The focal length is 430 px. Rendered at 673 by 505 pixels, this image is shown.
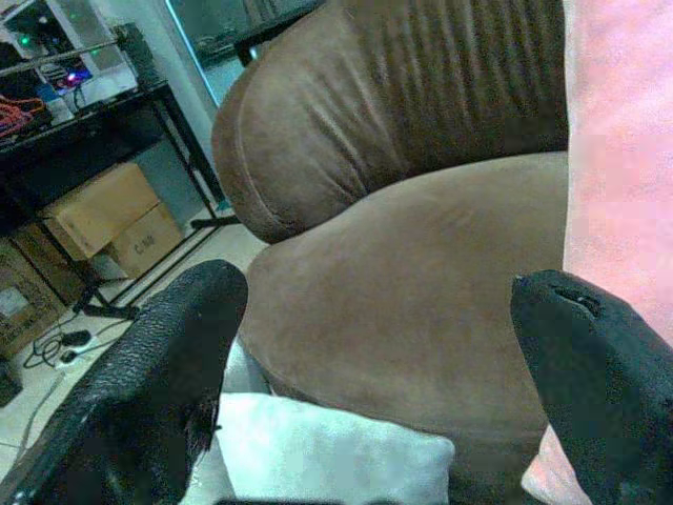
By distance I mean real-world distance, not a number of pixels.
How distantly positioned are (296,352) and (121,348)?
453mm

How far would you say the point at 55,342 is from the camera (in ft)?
5.420

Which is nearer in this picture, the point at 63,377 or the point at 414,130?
the point at 414,130

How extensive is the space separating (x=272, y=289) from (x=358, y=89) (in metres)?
0.401

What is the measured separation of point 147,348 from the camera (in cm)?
6.5

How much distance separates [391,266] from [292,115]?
36.6 centimetres

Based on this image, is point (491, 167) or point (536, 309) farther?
point (491, 167)

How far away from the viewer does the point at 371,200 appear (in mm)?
770

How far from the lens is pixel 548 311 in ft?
0.282

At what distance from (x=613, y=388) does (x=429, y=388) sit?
1.153 feet

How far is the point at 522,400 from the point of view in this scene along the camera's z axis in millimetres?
362

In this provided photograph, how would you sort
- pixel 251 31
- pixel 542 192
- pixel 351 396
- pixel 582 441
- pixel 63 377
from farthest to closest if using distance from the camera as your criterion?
pixel 63 377, pixel 251 31, pixel 542 192, pixel 351 396, pixel 582 441

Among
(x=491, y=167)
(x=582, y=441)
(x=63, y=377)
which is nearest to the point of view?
(x=582, y=441)

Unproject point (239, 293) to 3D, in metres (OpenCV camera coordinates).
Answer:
(-0.023, 0.009, 0.096)

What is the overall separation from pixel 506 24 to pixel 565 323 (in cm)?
72.4

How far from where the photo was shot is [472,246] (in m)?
0.493

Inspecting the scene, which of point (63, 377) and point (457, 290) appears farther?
point (63, 377)

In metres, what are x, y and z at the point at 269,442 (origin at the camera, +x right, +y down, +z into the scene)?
(-0.067, 0.180, 0.407)

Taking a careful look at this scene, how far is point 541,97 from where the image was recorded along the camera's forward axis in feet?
2.194

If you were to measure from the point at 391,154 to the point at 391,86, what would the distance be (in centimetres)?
11.8

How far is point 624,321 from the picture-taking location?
7.2 cm

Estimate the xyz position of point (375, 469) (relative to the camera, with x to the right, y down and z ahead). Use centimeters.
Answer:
(2.9, 17.6, 34.7)

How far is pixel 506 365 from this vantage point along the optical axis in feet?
1.239
